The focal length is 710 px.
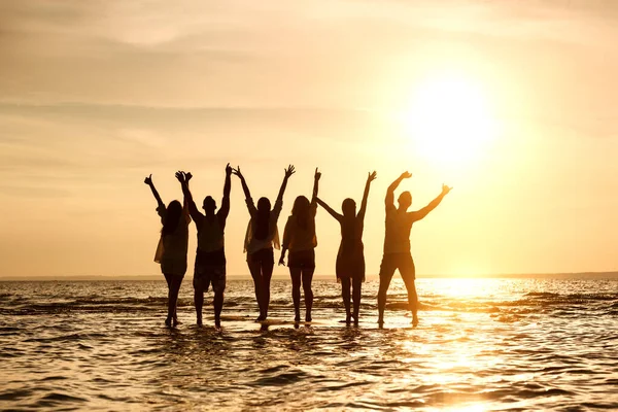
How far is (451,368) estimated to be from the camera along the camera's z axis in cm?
923

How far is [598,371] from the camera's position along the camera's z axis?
9.00 meters

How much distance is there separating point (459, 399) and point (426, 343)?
16.4 ft

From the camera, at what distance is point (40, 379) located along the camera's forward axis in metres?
8.55

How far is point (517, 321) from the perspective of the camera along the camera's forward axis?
58.1 ft

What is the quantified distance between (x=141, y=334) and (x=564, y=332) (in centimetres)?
850

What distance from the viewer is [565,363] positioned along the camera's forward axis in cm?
975

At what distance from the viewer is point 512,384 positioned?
7945 millimetres

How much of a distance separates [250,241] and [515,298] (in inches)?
963

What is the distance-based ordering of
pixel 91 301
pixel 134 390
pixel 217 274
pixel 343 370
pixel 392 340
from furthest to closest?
pixel 91 301 > pixel 217 274 > pixel 392 340 > pixel 343 370 > pixel 134 390

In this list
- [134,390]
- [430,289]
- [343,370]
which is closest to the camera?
[134,390]

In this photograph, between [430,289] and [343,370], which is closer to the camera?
[343,370]

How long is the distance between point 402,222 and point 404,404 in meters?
8.52

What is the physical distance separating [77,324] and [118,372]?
812 centimetres

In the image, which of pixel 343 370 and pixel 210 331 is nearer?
pixel 343 370

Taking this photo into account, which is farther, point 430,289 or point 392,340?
point 430,289

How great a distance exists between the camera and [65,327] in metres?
15.9

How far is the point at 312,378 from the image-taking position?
8.54m

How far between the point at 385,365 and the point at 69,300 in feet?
93.6

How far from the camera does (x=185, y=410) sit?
6668mm

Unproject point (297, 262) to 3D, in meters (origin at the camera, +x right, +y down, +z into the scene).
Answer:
(-0.26, 1.23, 15.61)

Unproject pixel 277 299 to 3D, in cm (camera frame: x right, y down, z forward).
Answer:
(-156, 461, 3519)

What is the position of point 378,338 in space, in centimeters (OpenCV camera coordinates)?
(126, 239, 1286)
